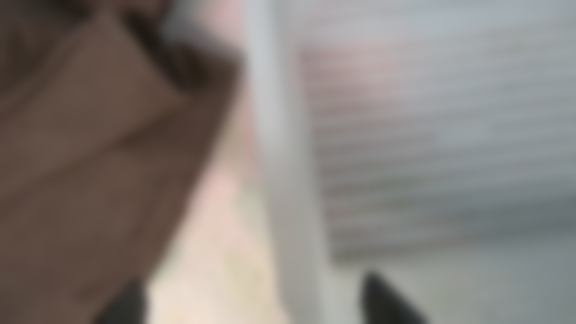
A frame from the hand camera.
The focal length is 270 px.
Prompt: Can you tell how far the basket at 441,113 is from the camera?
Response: It's 23.6 cm away.

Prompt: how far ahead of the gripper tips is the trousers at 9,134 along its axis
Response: 7.5 cm in the pointing direction.

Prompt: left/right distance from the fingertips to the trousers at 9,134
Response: Best guess: 13.5 cm left.

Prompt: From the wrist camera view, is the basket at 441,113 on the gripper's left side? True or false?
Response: False

